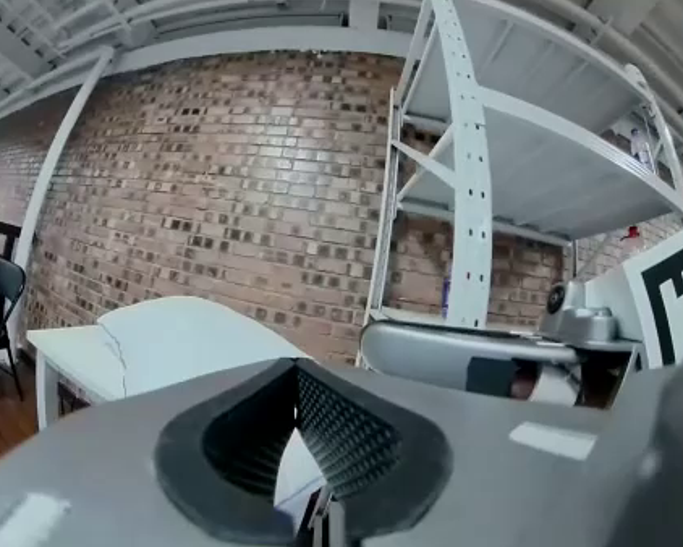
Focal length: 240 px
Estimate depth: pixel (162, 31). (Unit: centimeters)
Maybe 113.8 centimeters.
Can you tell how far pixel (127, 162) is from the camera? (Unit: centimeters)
Depth: 97.7 centimeters.
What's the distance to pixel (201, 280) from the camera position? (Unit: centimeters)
95.5 centimeters from the camera.
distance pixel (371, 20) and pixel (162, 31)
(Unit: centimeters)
Somewhere around 186.5 centimeters.
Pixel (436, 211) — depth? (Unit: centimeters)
It's roughly 92.9 centimeters from the lens.
